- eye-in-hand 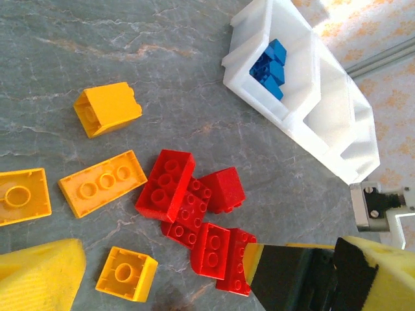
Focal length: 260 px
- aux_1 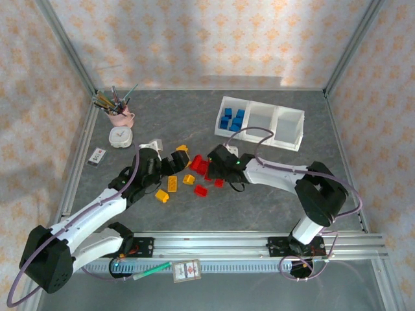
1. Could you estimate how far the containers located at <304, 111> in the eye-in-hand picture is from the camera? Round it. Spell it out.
Thirty-seven centimetres.
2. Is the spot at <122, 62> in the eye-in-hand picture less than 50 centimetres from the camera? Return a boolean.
True
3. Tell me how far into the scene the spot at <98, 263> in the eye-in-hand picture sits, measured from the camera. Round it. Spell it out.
Twenty centimetres.
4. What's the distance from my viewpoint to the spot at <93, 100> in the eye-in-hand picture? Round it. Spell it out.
Nineteen centimetres.
